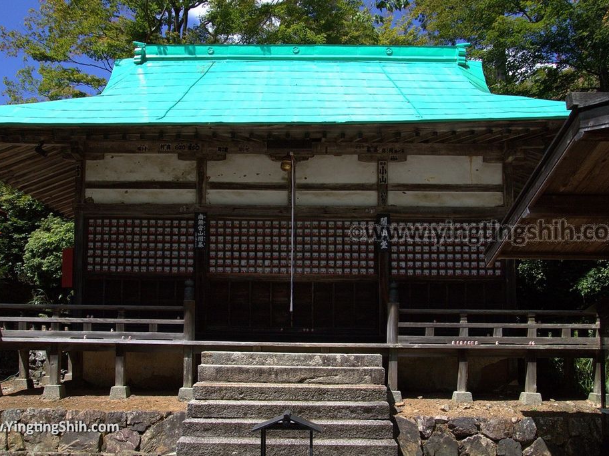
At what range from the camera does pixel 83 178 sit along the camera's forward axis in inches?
401

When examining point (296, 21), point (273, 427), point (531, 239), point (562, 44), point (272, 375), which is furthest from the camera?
point (296, 21)

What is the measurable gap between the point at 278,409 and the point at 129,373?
3.48 meters

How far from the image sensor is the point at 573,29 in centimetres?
1738

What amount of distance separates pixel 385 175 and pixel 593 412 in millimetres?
5102

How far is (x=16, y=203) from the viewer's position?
2037 cm

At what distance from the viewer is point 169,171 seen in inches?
403

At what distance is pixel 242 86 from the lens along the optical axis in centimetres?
1110

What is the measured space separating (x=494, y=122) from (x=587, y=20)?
1080 cm

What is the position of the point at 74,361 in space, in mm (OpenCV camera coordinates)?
(-4181, 2433, 9893)

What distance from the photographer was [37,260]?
691 inches

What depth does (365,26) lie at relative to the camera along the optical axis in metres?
24.7

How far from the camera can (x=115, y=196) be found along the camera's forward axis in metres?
10.2

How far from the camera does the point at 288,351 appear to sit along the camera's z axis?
910 cm

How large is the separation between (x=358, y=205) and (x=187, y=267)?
3383mm

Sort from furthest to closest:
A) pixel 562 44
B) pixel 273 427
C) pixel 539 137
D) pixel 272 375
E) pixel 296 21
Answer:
pixel 296 21 → pixel 562 44 → pixel 539 137 → pixel 272 375 → pixel 273 427

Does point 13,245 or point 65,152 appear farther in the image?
point 13,245

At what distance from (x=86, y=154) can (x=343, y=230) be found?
16.4 ft

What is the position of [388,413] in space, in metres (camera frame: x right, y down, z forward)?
(1.17, 2.57, 7.66)

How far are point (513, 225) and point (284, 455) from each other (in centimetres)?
408

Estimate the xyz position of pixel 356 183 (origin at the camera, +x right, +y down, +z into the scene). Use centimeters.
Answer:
(97, -83, 1025)

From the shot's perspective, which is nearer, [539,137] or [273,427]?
[273,427]

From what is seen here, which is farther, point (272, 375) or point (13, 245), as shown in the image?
point (13, 245)
